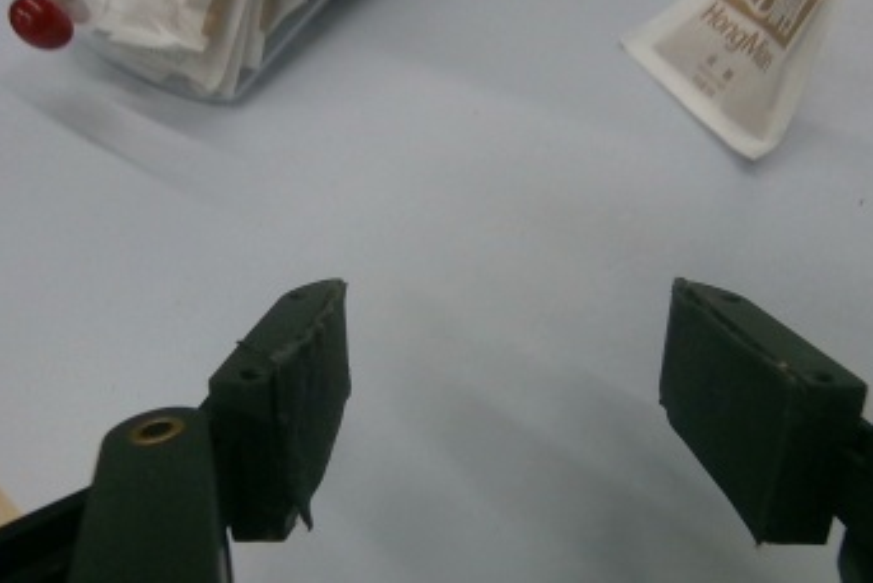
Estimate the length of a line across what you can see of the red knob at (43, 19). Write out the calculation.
Actual size ≈ 1.6 cm
Opposite edges: (24, 39), (58, 5)
Size in pixels = sqrt((58 - 24)^2 + (39 - 5)^2) = 48 px
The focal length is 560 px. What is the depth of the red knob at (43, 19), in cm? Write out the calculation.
Depth = focal length * actual size / size in pixels = 560 * 1.6 / 48 = 18.7 cm
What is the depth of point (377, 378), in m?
0.14
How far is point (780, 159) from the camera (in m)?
0.15
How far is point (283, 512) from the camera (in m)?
0.07
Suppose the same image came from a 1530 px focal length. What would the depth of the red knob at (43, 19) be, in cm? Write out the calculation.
Depth = focal length * actual size / size in pixels = 1530 * 1.6 / 48 = 51.0 cm
